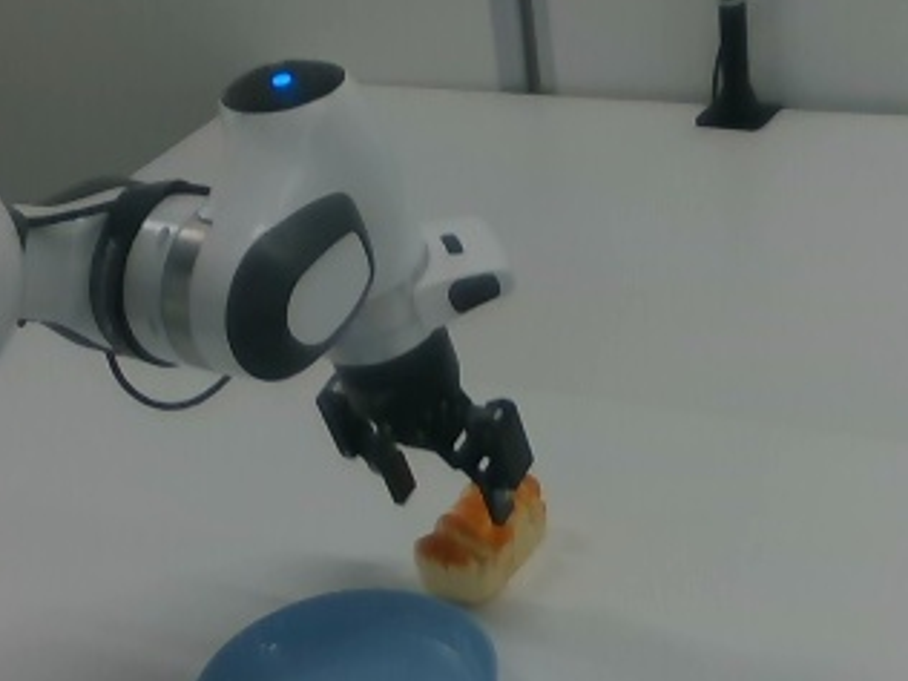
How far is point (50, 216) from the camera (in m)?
0.942
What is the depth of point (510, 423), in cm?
110.2
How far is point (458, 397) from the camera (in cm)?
110.2
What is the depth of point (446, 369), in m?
1.084
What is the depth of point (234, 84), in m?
0.957
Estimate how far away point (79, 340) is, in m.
1.003
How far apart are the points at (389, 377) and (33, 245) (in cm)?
23.6
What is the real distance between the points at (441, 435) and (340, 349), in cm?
10.9
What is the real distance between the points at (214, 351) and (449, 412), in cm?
21.0
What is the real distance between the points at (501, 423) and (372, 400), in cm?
8.3
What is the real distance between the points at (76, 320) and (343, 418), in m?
0.235
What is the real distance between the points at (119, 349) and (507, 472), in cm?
26.5
